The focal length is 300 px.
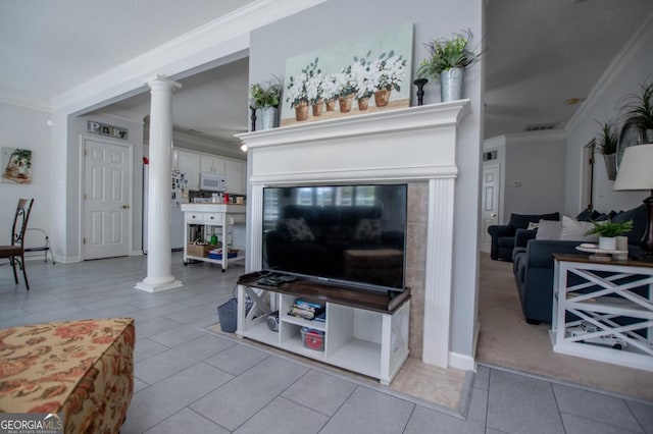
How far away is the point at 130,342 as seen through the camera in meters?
1.32

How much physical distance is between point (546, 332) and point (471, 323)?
103 cm

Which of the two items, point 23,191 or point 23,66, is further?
point 23,191

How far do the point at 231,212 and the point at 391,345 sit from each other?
11.4 ft

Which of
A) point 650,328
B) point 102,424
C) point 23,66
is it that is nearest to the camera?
point 102,424

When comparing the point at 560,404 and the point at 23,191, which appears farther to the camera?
the point at 23,191

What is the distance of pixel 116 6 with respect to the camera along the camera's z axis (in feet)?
8.32

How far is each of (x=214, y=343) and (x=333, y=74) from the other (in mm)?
2081

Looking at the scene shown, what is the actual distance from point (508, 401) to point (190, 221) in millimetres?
4733

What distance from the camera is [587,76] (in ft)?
12.2

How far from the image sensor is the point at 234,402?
147 centimetres

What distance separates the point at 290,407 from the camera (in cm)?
144

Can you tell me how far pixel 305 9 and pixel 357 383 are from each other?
265 centimetres

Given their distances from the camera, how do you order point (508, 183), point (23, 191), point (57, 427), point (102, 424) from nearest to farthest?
point (57, 427), point (102, 424), point (23, 191), point (508, 183)

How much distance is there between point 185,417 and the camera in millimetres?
1359

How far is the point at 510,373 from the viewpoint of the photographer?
1768 millimetres

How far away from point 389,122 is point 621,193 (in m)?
3.37

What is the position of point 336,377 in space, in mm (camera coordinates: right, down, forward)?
(55, 919, 1702)

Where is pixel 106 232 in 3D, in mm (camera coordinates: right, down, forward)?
(-3932, 283, 5320)

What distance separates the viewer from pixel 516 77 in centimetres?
372

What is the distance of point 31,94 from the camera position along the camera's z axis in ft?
15.6

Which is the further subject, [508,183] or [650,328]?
[508,183]

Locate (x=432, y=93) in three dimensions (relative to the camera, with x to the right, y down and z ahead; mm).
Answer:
(661, -776, 1863)
